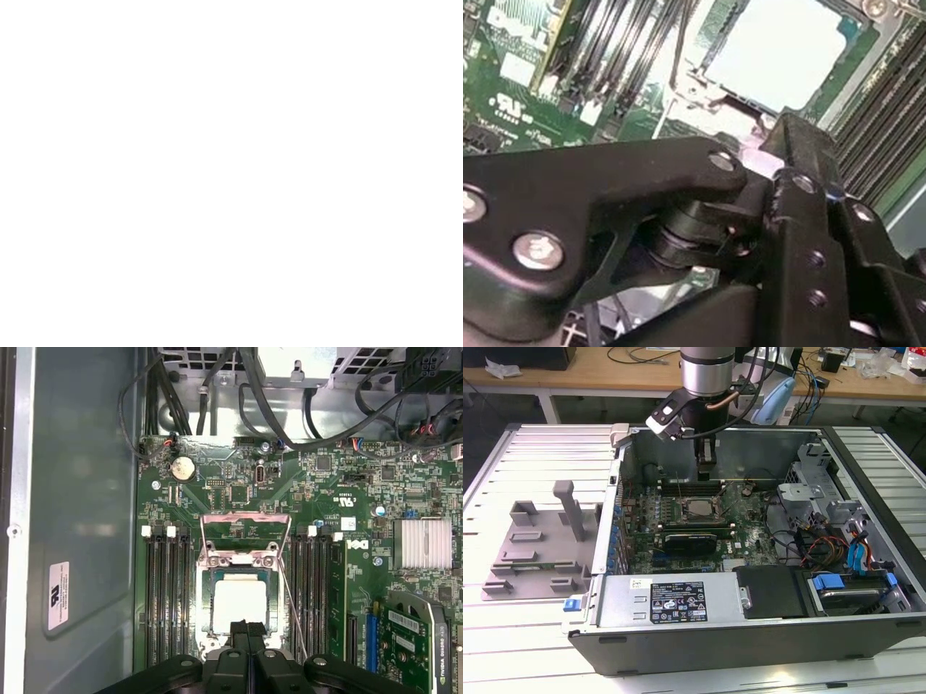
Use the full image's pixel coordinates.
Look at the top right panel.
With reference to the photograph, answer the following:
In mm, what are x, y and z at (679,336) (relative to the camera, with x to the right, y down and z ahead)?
(-2, 21, 72)

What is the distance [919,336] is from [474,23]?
225mm

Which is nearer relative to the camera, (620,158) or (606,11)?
(620,158)

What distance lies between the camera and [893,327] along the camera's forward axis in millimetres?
86

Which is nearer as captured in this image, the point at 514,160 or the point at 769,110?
the point at 514,160

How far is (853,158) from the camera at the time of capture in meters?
0.250

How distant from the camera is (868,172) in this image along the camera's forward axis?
0.833 feet

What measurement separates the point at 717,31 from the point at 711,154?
0.423ft

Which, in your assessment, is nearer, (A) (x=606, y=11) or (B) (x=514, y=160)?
(B) (x=514, y=160)

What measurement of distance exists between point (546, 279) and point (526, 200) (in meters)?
0.015

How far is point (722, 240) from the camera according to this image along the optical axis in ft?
0.358

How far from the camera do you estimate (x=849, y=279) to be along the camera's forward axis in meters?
0.106

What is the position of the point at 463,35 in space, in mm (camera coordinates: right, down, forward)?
(-99, -60, 247)

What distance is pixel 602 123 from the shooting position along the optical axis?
262 mm

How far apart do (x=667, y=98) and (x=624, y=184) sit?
0.529 feet

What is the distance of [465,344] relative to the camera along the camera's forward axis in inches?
2.62

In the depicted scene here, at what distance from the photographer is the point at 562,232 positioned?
75 mm

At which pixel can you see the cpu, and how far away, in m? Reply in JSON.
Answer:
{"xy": [783, 41], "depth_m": 0.220}
